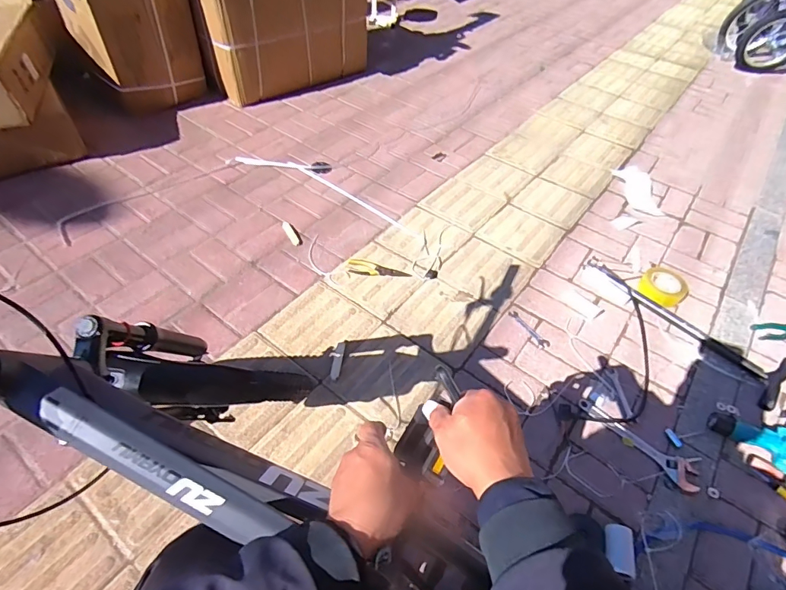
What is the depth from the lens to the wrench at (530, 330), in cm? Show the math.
Edges: (509, 313), (547, 347)
Real size across the view: about 14.8 cm
Apparent size = sqrt((547 - 509)^2 + (347 - 313)^2) = 51 px
Focal length: about 430 px
Depth = focal length * real size / apparent size = 430 * 14.8 / 51 = 124.8 cm
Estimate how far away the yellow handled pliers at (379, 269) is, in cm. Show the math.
Edges: (346, 263), (411, 276)
Real size across the view: about 20.5 cm
Apparent size = sqrt((411 - 346)^2 + (276 - 263)^2) = 66 px
Depth = focal length * real size / apparent size = 430 * 20.5 / 66 = 133.6 cm
